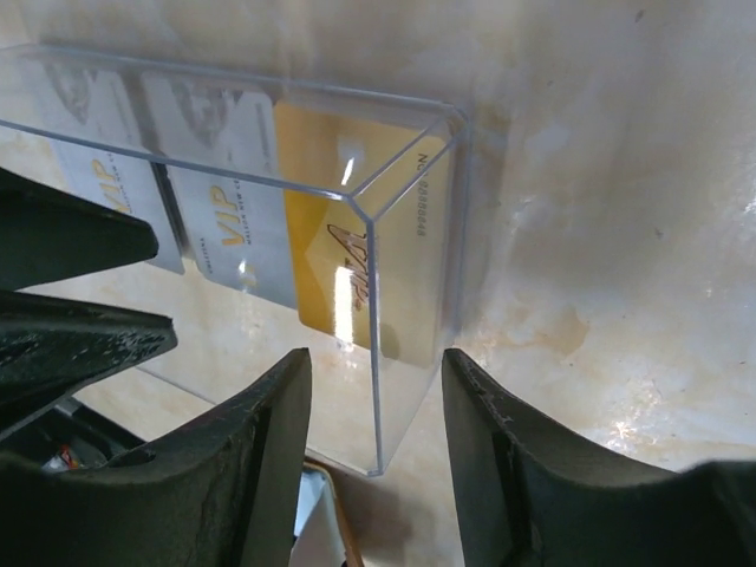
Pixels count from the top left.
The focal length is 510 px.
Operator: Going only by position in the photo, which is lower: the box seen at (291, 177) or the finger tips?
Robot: In the photo, the finger tips appear lower than the box seen at (291, 177).
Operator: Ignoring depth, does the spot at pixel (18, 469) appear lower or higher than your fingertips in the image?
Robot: The spot at pixel (18, 469) is lower in the image.
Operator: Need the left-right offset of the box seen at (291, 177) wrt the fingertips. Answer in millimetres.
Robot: 27 mm to the left, more or less.
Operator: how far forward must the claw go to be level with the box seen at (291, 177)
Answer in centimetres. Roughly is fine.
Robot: Close to 5 cm.
